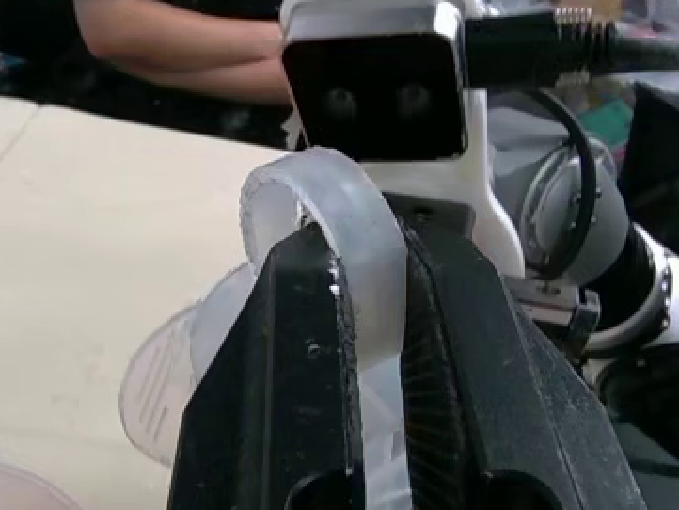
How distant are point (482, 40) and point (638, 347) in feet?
0.75

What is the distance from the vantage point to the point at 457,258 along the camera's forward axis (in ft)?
0.28

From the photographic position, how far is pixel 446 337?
72 millimetres

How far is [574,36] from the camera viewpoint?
166 mm

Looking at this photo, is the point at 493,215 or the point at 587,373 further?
the point at 587,373

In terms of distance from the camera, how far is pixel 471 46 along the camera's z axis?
0.16m

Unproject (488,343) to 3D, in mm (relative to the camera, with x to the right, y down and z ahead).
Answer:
(14, 8, 72)

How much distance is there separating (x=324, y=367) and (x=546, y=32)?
0.12 m

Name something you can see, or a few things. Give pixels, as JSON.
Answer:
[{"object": "plunger ring", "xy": [339, 232]}]

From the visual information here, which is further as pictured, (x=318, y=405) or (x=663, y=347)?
(x=663, y=347)

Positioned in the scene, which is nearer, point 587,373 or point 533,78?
point 533,78

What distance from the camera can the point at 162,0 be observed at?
916 millimetres

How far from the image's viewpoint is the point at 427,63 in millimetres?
157

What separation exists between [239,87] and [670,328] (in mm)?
698

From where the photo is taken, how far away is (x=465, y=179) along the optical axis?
185mm

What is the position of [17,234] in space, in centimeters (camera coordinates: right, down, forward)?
(-21.0, -1.3, 47.2)

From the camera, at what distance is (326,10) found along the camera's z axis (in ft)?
0.52
